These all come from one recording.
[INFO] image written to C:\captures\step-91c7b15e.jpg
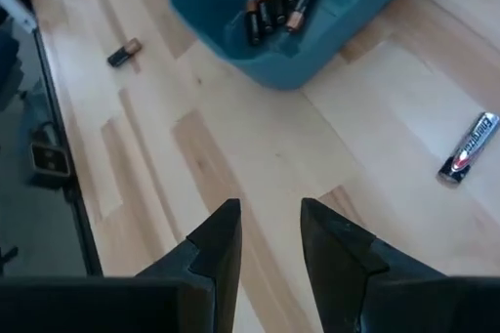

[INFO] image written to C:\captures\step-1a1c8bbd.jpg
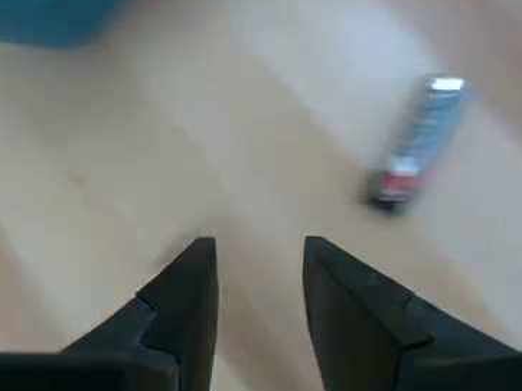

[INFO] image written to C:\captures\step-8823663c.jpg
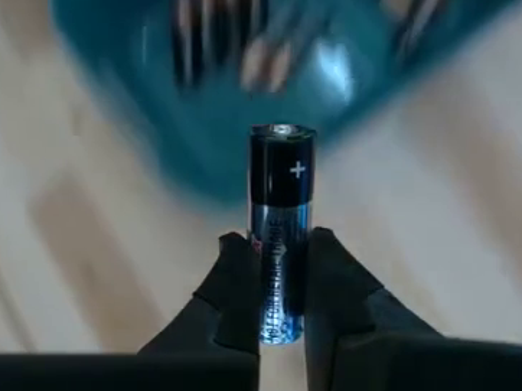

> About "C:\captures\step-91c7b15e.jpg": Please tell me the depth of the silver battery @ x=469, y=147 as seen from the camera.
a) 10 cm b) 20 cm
b) 20 cm
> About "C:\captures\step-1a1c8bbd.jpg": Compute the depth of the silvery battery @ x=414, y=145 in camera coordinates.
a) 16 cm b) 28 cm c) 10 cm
a) 16 cm
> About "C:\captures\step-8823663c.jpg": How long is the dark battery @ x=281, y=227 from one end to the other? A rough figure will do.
4 cm
